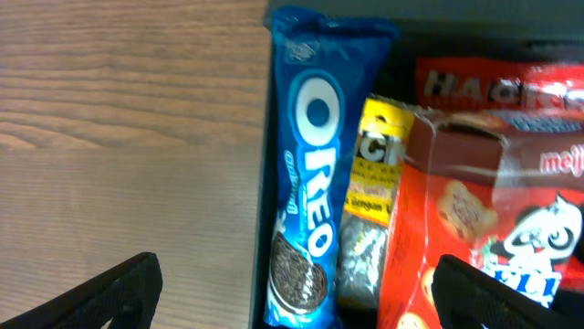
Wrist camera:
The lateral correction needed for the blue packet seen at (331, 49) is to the right.
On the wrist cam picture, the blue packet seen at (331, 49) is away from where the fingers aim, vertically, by sixty-one millimetres up.
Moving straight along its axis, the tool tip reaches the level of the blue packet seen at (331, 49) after sixty-eight millimetres.
